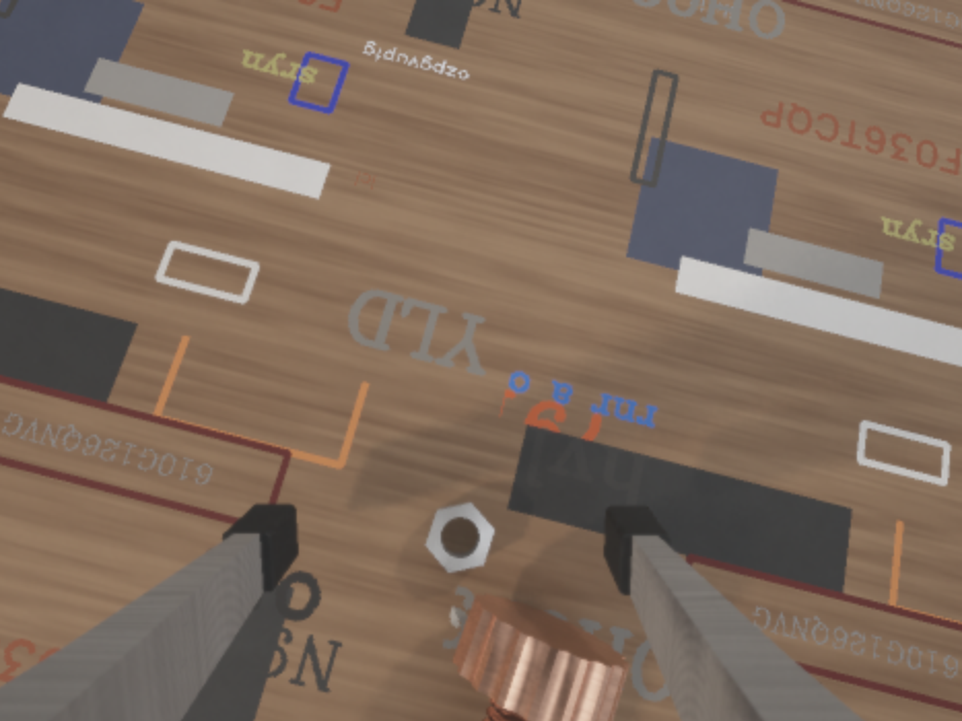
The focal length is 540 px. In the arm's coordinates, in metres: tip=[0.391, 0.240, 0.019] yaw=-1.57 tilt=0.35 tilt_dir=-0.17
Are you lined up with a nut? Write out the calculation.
Nut: at (460, 559)
Where the gripper would land: (450, 524)
Offset right in the picture ≈ 0.003 m
Offset up in the picture ≈ -0.008 m
Picture right, in the arm's axes = (cos(yaw), sin(yaw)) = (cos(-1.57), sin(-1.57)) = (0.001, -1.000)
Picture up, in the arm's axes = (-sin(yaw), cos(yaw)) = (1.000, 0.001)
Move = offset right × picture right + offset up × picture up = 0.003 × (0.001, -1.000) + (-0.008) × (1.000, 0.001) = (-0.008, -0.003) m
New position = tip + move = (0.391, 0.240) + (-0.008, -0.003) = (0.383, 0.237) m
Distance to move = √((-0.008)² + (-0.003)²) = 0.009 m
Lined up (within 0.02 m)? 0.009 < 0.02, so yes
